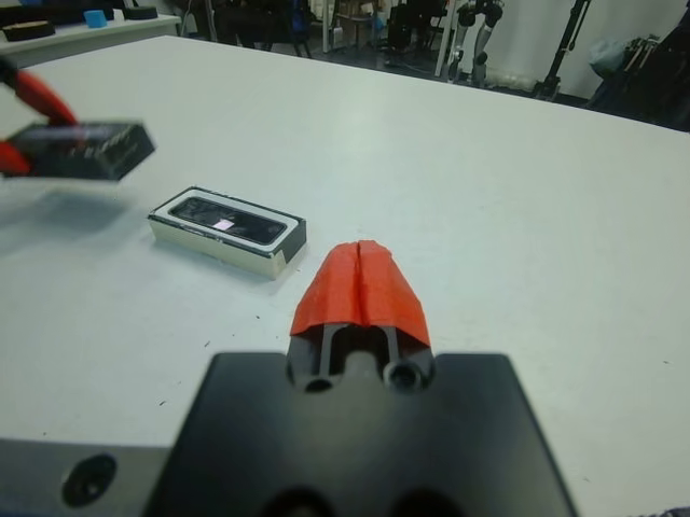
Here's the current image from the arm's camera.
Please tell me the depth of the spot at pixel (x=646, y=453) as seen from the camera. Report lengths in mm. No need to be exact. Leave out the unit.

153

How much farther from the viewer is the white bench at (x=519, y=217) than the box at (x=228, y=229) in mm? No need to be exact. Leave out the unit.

69

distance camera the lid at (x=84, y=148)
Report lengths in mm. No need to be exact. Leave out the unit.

209

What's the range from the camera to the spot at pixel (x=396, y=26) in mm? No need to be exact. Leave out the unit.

3095

